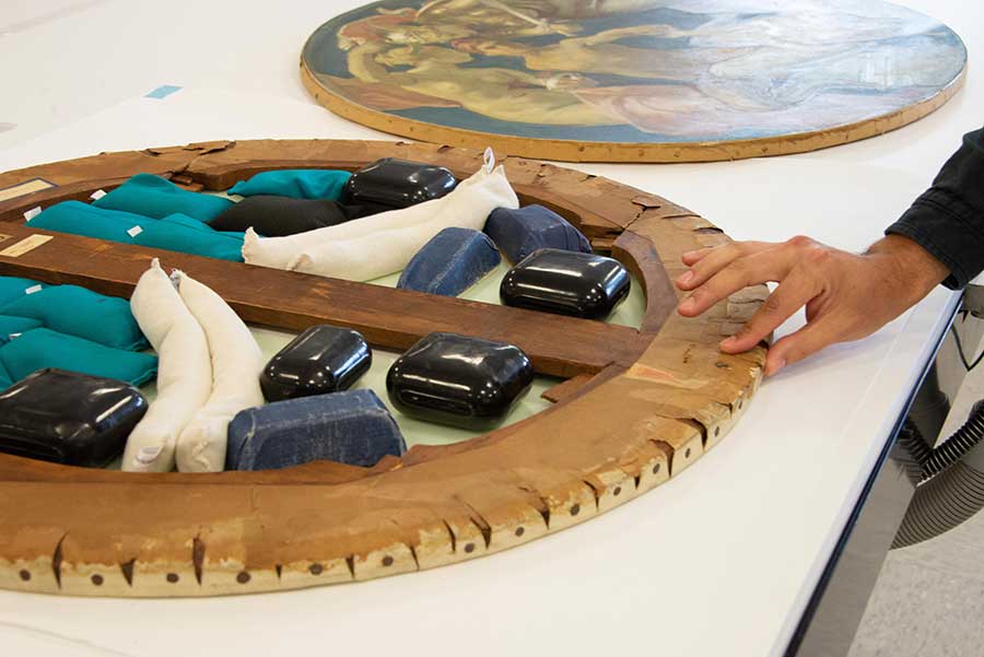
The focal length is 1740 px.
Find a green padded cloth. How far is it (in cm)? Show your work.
Pixel: (145, 234)
Edge pixels: (32, 219), (242, 245)
Apparent size = sqrt((242 - 32)^2 + (245 - 219)^2) = 212 px
Real size: about 18.7 cm
Distance = focal length * real size / apparent size = 1740 * 18.7 / 212 = 153.5 cm
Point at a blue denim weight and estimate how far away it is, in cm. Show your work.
Pixel: (313, 432)
Edge pixels: (230, 441), (396, 423)
Apparent size = sqrt((396 - 230)^2 + (441 - 423)^2) = 167 px
Real size: about 11.7 cm
Distance = focal length * real size / apparent size = 1740 * 11.7 / 167 = 121.9 cm
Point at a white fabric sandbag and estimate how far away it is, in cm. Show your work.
Pixel: (352, 227)
Edge pixels: (243, 258), (503, 177)
Apparent size = sqrt((503 - 243)^2 + (258 - 177)^2) = 272 px
Real size: about 23.4 cm
Distance = focal length * real size / apparent size = 1740 * 23.4 / 272 = 149.7 cm
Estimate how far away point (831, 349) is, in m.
1.400
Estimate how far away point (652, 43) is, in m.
2.194
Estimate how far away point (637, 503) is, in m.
1.223
